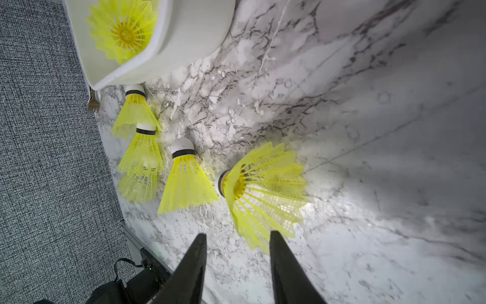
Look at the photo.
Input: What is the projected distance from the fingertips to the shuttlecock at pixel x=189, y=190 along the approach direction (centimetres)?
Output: 7.7 cm
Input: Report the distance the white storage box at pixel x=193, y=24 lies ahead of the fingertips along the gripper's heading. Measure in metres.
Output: 0.066 m
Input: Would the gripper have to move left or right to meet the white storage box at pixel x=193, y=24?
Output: left
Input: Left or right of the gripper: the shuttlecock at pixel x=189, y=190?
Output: left
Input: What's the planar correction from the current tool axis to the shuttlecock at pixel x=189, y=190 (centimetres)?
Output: left by 5.0 cm, down by 2.9 cm
